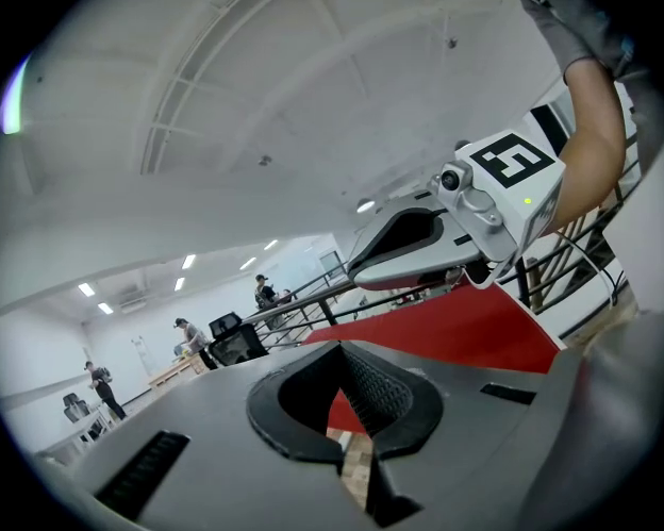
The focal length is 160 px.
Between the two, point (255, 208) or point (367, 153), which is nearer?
point (255, 208)

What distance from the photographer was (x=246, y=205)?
9.634 feet

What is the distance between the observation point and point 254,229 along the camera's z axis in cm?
299.2

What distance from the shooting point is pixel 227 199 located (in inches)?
101.46

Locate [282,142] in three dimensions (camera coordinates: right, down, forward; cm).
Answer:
(-95.5, -233.1, 253.2)

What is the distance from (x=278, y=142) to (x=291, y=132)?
29.7 cm

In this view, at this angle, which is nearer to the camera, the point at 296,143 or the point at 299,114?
the point at 299,114

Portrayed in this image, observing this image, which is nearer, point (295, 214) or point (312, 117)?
point (312, 117)

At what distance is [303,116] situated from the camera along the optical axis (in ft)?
7.17

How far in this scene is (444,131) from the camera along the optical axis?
3.43 metres

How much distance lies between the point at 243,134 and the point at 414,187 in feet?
21.86

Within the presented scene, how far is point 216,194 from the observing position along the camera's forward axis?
2397mm

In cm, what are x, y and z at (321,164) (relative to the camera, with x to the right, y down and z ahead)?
(-26.7, -252.6, 361.5)

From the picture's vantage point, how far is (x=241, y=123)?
1.76m

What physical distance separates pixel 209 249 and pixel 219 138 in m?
1.72

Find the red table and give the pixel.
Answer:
[460,328]

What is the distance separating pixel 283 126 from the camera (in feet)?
7.25

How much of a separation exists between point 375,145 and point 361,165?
735 millimetres
